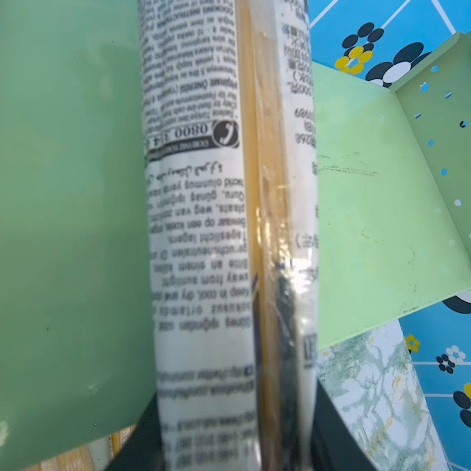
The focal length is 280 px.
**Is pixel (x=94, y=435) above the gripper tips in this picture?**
No.

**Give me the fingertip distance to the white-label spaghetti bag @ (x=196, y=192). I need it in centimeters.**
Close to 6.0 centimeters.

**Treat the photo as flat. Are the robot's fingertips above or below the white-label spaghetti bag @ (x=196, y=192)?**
In the photo, the robot's fingertips are below the white-label spaghetti bag @ (x=196, y=192).

